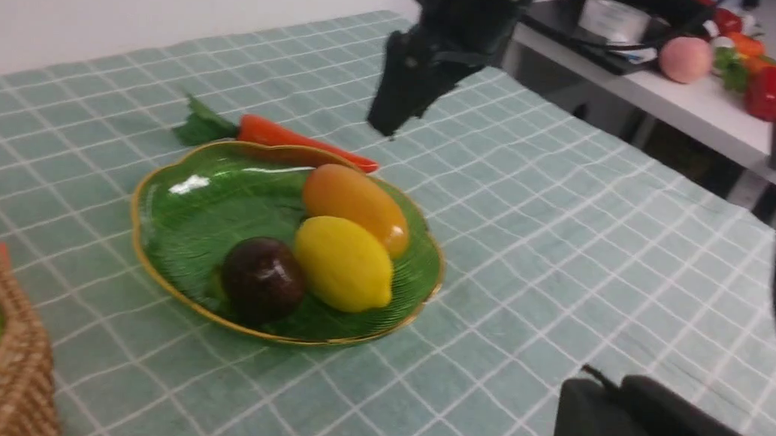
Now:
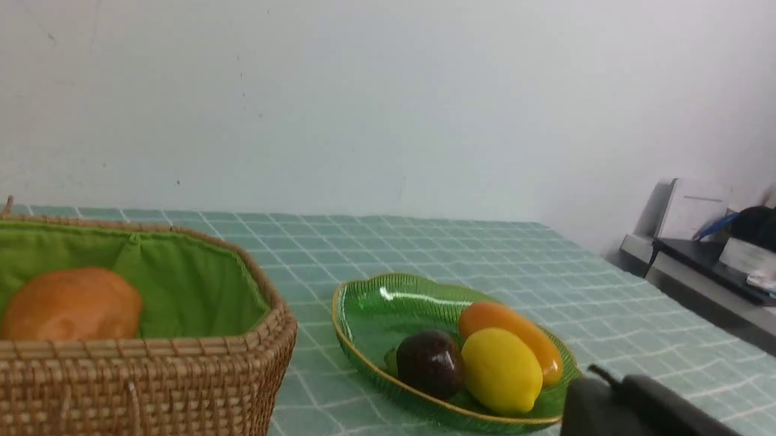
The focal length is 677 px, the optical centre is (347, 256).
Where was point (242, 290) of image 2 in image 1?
out of view
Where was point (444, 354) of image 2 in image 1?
[274, 268]
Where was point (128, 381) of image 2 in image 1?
out of view
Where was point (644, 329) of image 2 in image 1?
[502, 142]
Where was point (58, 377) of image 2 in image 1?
out of view
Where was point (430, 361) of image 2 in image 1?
[260, 281]
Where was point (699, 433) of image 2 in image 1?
on the gripper
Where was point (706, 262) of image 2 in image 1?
[565, 29]
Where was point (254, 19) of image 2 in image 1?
out of view
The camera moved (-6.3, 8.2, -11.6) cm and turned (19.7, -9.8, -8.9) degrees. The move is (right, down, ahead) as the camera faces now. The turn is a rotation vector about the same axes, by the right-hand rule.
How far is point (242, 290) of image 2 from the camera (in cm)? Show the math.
Match in image 1: out of view, so can't triangulate
Estimated depth ≈ 44.5 cm
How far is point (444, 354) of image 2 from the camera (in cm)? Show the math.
Match in image 1: (274, 268)
Lens distortion: small
Corrected for the turn = (274, 268) rotated by (-19.7, 9.8, 8.9) degrees = (370, 508)
Shift in y = 508 - 354 = 154 px
Pixels from centre = 508 - 256 = 252 px
Depth = (focal length · move down - pixels from centre · move ahead) / shift = (677 · 8.2 - 252 · (-11.6)) / 154 = (5551.4 - (-2923.2)) / 154 = 8474.6 / 154 = 55.0 cm
